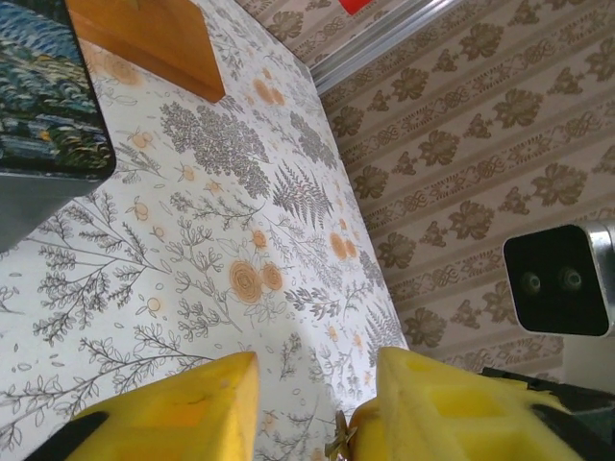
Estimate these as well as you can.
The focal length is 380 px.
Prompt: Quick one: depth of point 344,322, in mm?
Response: 446mm

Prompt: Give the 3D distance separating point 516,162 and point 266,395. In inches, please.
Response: 20.6in

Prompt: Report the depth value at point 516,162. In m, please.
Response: 0.588m

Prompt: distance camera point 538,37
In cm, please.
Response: 59.1cm

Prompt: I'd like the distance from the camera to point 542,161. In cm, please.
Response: 56.9cm

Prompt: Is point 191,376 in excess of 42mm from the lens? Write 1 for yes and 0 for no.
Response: 1

